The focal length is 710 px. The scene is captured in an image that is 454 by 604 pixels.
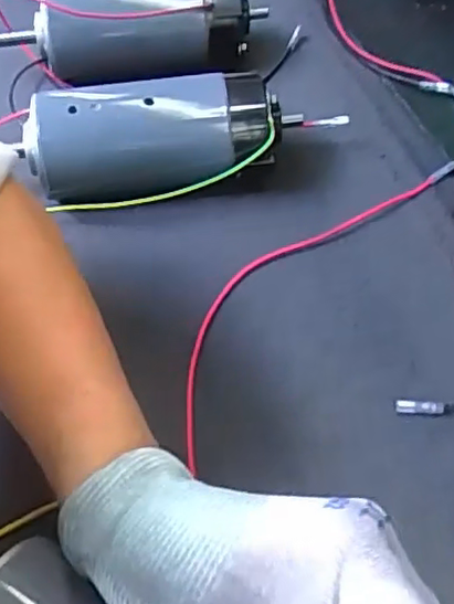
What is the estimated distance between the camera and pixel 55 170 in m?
0.471

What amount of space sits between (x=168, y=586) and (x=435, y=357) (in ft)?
0.814

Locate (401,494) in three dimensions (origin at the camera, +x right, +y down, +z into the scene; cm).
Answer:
(8.7, 9.6, 36.9)

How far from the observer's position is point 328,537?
0.703 ft

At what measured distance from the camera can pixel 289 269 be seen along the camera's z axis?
45.7 centimetres

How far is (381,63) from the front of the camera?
0.585 meters

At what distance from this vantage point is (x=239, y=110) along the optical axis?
0.471m

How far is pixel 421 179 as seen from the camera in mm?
505

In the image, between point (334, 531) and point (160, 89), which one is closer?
point (334, 531)

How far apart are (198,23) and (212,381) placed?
305 millimetres

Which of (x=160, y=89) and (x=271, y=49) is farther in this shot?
(x=271, y=49)

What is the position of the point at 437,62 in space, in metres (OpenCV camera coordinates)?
(0.191, -0.218, 0.641)

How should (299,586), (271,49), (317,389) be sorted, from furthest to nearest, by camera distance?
(271,49) > (317,389) > (299,586)

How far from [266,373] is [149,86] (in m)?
0.210

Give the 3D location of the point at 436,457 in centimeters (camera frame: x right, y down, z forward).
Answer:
(10.9, 8.0, 38.1)

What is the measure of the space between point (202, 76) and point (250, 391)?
0.709 feet

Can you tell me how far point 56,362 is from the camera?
276mm

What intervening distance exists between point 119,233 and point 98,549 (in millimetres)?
286

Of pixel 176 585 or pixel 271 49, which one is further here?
pixel 271 49

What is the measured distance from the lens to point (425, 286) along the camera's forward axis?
0.446 meters

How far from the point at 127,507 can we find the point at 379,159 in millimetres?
365

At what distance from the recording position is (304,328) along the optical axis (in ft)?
1.404

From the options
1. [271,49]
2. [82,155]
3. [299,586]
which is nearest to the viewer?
[299,586]
